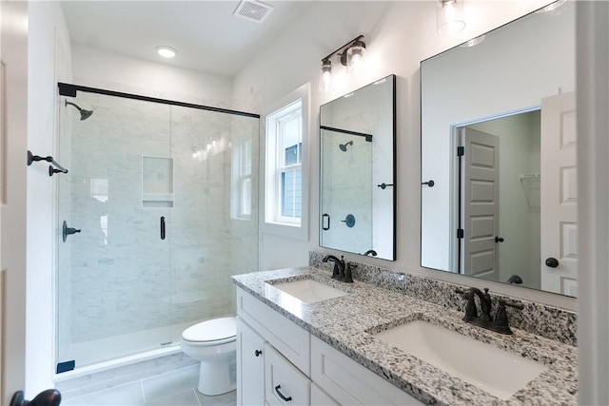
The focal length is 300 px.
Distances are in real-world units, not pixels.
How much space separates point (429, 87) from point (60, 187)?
2450 millimetres

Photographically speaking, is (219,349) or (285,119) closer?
(219,349)

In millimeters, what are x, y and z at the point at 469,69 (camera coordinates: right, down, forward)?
(646, -521, 1168)

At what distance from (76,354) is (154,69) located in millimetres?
2597

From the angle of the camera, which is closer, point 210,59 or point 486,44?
point 486,44

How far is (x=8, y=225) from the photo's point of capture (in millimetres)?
569

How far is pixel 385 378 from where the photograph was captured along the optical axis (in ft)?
2.53

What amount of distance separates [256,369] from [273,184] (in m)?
1.51

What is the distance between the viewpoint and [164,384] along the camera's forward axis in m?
2.15

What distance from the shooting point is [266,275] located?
5.86ft

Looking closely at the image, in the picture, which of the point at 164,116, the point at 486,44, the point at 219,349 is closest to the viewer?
the point at 486,44

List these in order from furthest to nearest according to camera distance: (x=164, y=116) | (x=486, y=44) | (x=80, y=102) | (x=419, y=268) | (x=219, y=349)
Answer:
(x=164, y=116), (x=80, y=102), (x=219, y=349), (x=419, y=268), (x=486, y=44)

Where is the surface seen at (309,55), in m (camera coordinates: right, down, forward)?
(0.04, -1.01, 2.05)

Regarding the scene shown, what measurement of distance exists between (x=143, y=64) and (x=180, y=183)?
3.88ft

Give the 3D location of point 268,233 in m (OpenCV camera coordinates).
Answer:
(-0.30, 0.26, 2.54)

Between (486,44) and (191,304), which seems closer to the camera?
(486,44)

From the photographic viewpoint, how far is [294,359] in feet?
3.80

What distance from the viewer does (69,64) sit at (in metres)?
2.45

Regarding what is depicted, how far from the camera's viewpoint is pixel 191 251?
120 inches

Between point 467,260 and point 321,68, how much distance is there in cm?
138

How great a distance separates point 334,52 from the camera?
1775mm

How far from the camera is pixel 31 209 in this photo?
1.32m

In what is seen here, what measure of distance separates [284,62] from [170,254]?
2.09 metres
